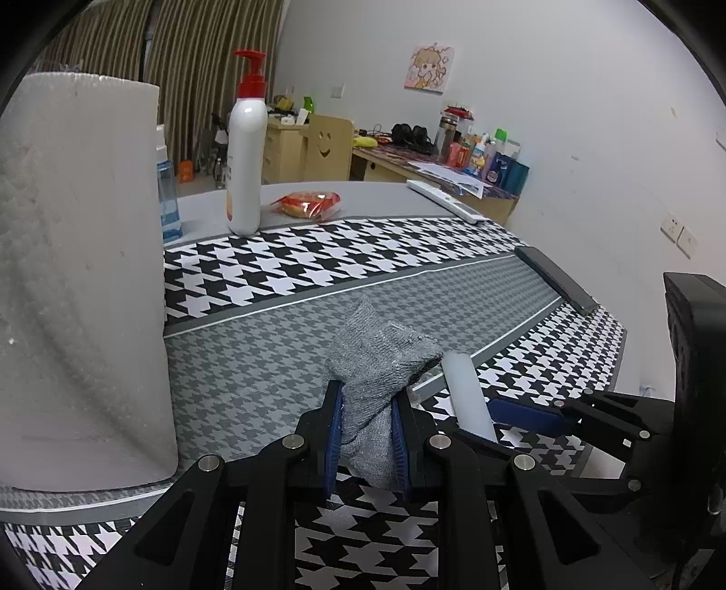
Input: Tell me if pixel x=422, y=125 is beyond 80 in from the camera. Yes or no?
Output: No
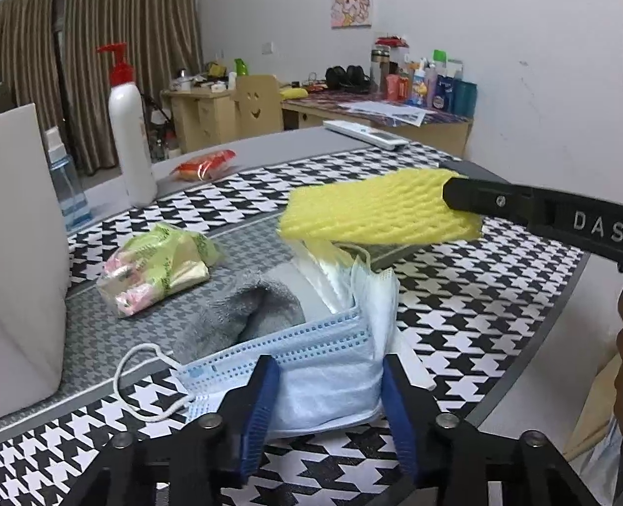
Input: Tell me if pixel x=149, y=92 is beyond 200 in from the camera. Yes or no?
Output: No
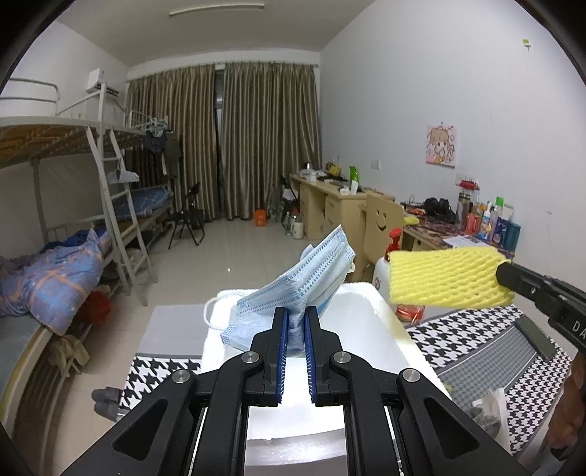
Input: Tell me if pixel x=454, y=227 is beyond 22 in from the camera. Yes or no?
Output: Yes
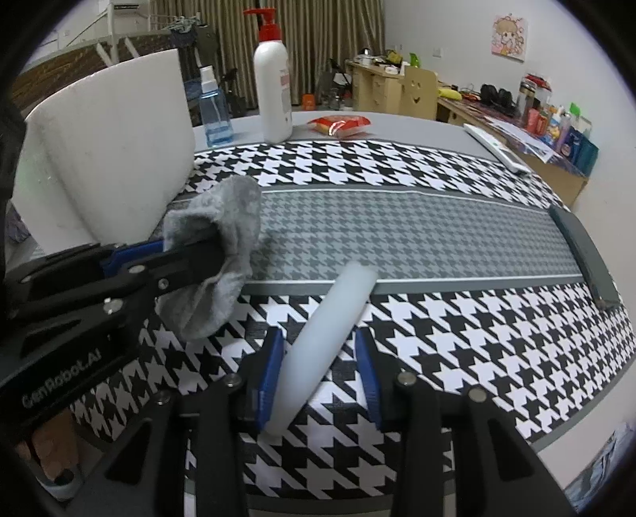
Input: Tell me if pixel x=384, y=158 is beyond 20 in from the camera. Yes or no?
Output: No
